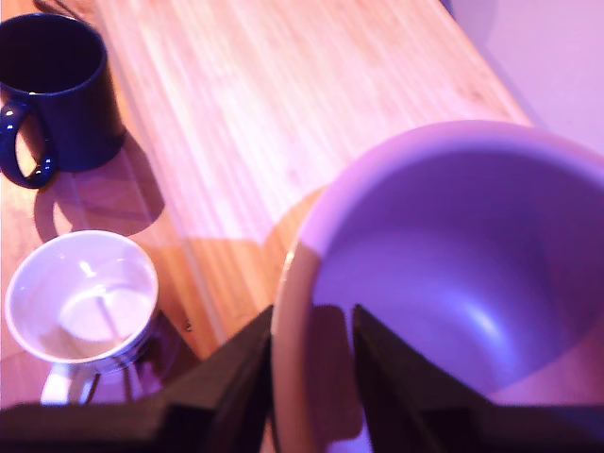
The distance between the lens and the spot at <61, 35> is 34.2 centimeters.
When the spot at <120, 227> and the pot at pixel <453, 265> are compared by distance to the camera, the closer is the pot at pixel <453, 265>.
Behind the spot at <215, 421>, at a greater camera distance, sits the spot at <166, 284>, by 28.8 centimeters.
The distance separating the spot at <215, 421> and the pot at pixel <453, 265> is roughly 12.5 centimeters.
